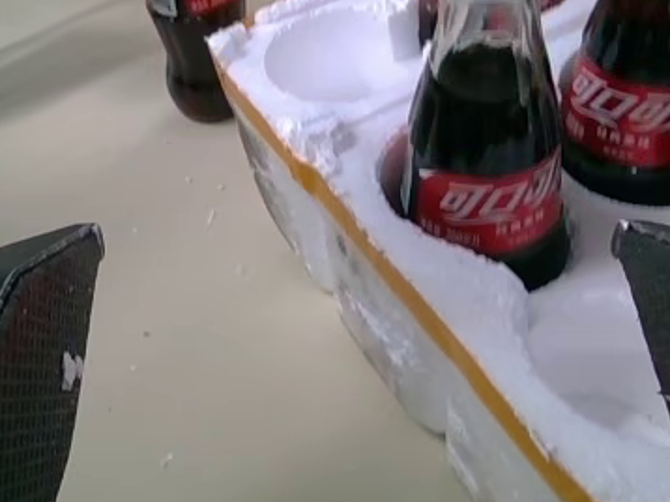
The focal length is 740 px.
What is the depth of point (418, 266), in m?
0.215
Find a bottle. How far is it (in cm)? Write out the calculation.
Pixel: (480, 186)
Endpoints: (412, 105), (554, 95)
Size in the image = √((554 - 412)² + (105 - 95)²) = 142 px
True size ≈ 4.1 cm
Depth = focal length · true size / size in the image = 740 · 4.1 / 142 = 21.4 cm
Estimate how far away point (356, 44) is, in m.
0.317
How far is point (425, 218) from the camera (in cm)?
23.7
